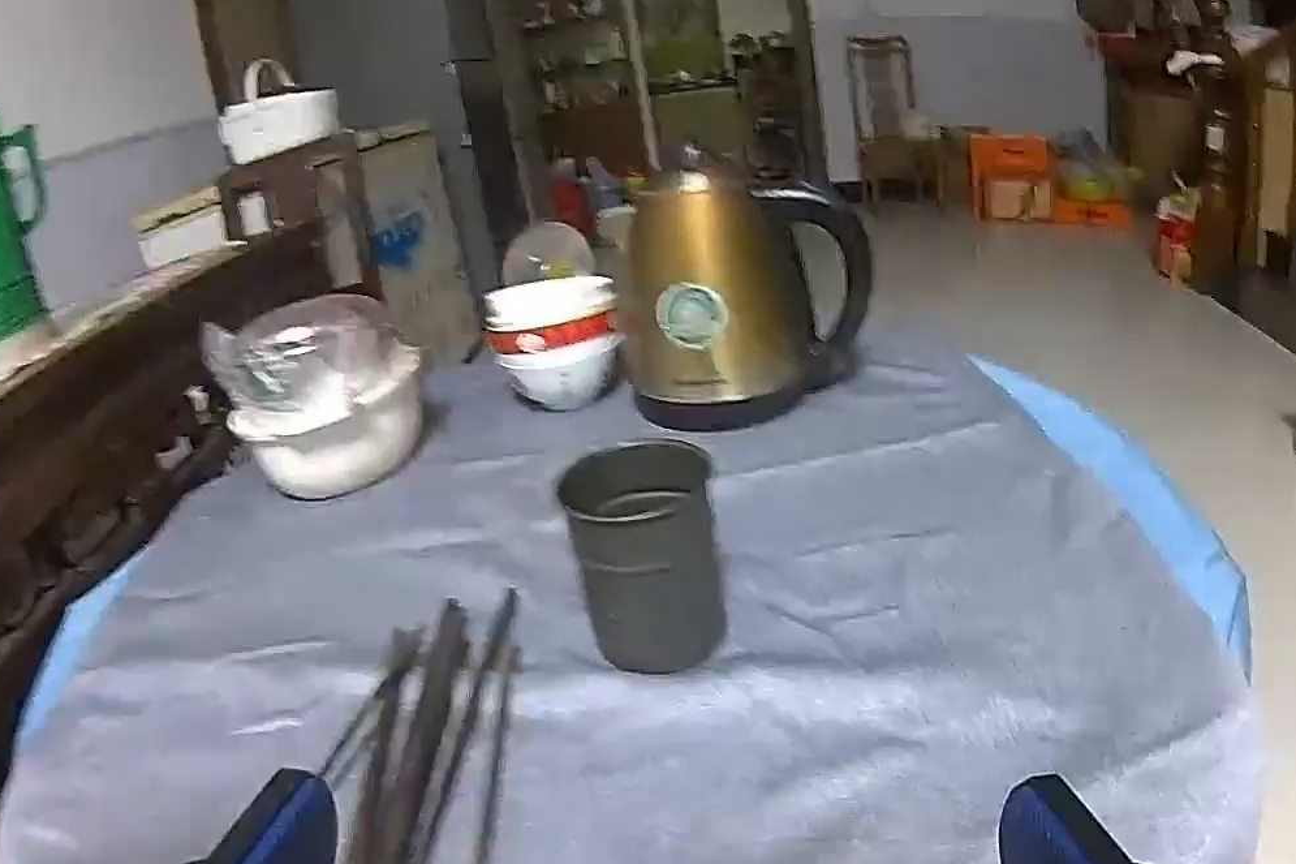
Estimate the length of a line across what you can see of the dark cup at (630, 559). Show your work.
True size ~ 6.3 cm
Endpoints: (579, 564), (716, 551)
Apparent size = sqrt((716 - 579)**2 + (564 - 551)**2) = 138 px
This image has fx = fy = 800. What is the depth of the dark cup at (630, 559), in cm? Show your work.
Depth = focal length * true size / apparent size = 800 * 6.3 / 138 = 36.5 cm
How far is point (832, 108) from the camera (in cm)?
405.7
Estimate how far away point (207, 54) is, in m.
2.030
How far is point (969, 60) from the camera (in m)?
3.785
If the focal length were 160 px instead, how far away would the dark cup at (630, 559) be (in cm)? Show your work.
Depth = focal length * true size / apparent size = 160 * 6.3 / 138 = 7.3 cm
